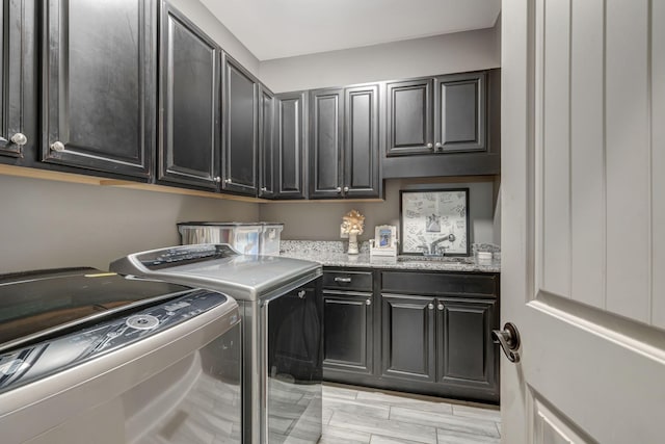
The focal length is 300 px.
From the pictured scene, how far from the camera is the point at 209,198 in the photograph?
2365 millimetres

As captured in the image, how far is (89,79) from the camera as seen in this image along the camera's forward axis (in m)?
1.11

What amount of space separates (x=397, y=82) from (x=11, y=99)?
2.30 meters

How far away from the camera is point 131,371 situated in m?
0.61

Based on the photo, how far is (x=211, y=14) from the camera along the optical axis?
2385 millimetres

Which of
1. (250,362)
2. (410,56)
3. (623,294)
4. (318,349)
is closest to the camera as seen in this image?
(623,294)

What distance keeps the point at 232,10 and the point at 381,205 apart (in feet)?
6.59

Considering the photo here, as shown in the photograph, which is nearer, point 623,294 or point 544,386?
point 623,294

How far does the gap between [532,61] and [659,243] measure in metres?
0.47

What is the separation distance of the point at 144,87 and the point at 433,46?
241cm

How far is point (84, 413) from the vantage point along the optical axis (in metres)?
0.53

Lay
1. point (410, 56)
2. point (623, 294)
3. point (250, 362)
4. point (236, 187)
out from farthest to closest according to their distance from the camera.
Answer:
1. point (410, 56)
2. point (236, 187)
3. point (250, 362)
4. point (623, 294)

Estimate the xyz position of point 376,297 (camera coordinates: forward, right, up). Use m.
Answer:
(2.26, 0.33, -0.57)

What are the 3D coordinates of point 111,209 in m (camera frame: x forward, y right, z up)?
(1.59, -1.17, 0.07)

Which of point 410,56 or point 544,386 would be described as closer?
point 544,386

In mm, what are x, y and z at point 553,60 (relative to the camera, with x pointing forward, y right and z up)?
(587, 431, 315)

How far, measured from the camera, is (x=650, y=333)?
39 cm

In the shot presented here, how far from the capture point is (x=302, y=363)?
151cm

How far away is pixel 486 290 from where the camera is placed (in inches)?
81.7

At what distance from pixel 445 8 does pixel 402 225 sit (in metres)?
1.75

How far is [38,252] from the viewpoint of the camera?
1.27 metres

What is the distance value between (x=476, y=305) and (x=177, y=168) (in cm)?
206
